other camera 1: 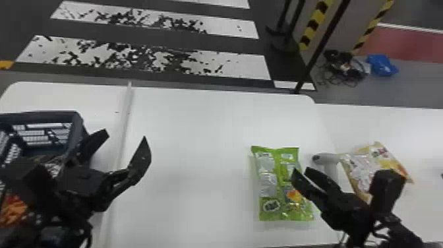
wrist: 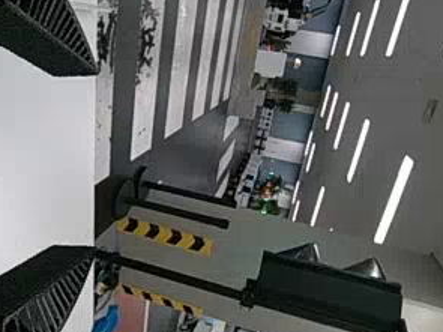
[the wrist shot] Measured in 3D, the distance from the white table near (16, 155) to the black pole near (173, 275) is 1.4 metres.
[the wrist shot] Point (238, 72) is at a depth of 6.5 metres.
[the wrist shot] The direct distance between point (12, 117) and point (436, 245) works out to 3.4 metres.
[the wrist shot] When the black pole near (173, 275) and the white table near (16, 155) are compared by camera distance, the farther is the black pole.
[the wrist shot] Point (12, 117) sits 0.4 metres from the camera.
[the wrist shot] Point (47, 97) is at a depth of 0.5 metres.
